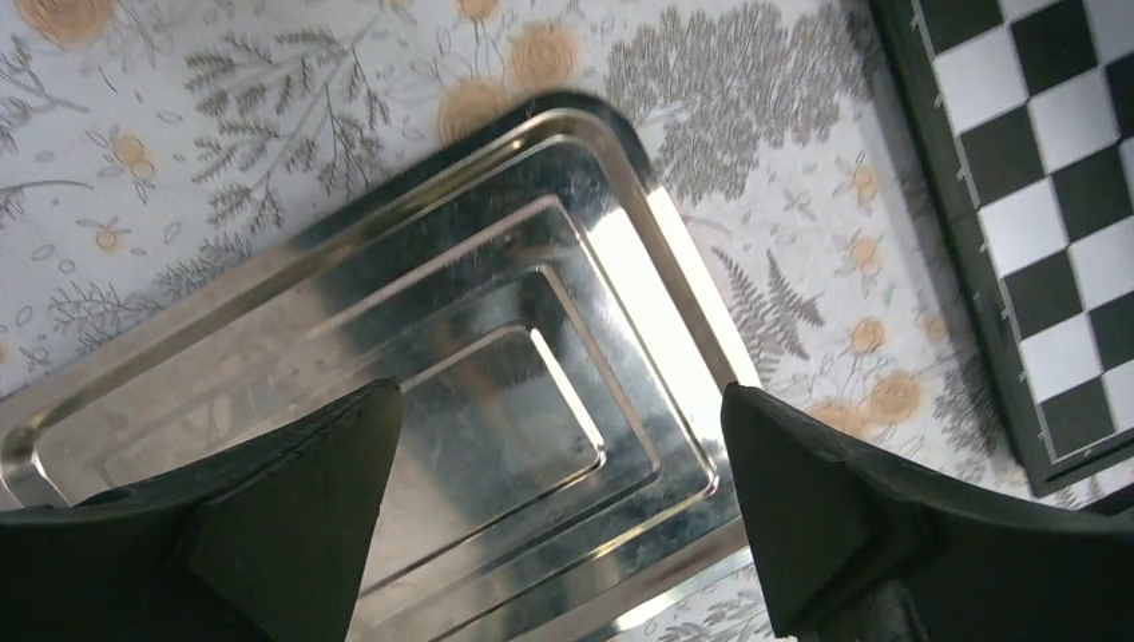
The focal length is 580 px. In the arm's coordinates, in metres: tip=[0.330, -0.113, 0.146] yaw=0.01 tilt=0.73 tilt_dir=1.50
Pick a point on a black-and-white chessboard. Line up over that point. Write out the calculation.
Black-and-white chessboard: at (1014, 67)
Spot straight below the gripper: (545, 325)
Error right in the picture ~ 0.211 m
Error up in the picture ~ 0.119 m
Picture right, in the arm's axes = (cos(yaw), sin(yaw)) = (cos(0.01), sin(0.01)) = (1.000, 0.010)
Picture up, in the arm's axes = (-sin(yaw), cos(yaw)) = (-0.010, 1.000)
Move = error right * picture right + error up * picture up = 0.211 * (1.000, 0.010) + 0.119 * (-0.010, 1.000) = (0.210, 0.121) m
Target = tip + move = (0.330, -0.113) + (0.210, 0.121) = (0.540, 0.008) m
Distance to move = sqrt(0.210**2 + 0.121**2) = 0.242 m
Lined up before the move (within 0.02 m)? 0.242 >= 0.02, so no
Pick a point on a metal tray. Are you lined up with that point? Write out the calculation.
Metal tray: at (502, 284)
Spot straight below the gripper: (545, 325)
Error right in the picture ~ -0.021 m
Error up in the picture ~ 0.020 m
Picture right, in the arm's axes = (cos(yaw), sin(yaw)) = (cos(0.01), sin(0.01)) = (1.000, 0.010)
Picture up, in the arm's axes = (-sin(yaw), cos(yaw)) = (-0.010, 1.000)
Move = error right * picture right + error up * picture up = -0.021 * (1.000, 0.010) + 0.020 * (-0.010, 1.000) = (-0.021, 0.020) m
Target = tip + move = (0.330, -0.113) + (-0.021, 0.020) = (0.309, -0.093) m
Distance to move = sqrt((-0.021)**2 + 0.020**2) = 0.029 m
Lined up (within 0.02 m)? 0.029 >= 0.02, so no
